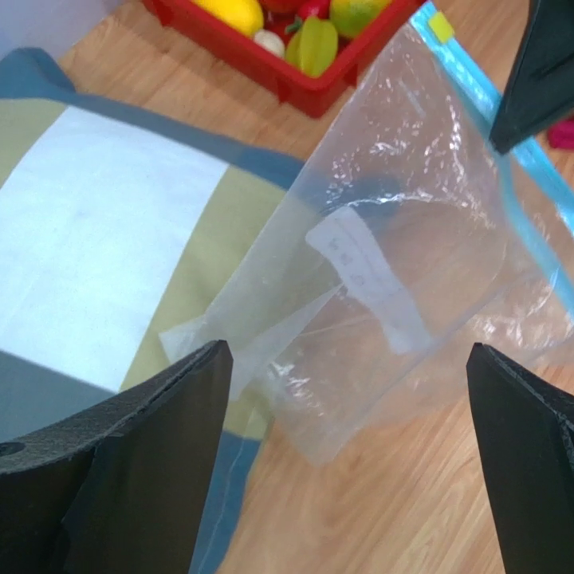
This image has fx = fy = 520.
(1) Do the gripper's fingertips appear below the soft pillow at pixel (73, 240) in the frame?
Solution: yes
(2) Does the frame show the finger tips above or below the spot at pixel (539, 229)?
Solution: below
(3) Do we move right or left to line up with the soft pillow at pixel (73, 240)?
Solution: left
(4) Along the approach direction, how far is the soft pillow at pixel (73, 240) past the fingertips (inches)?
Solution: 6.9 inches
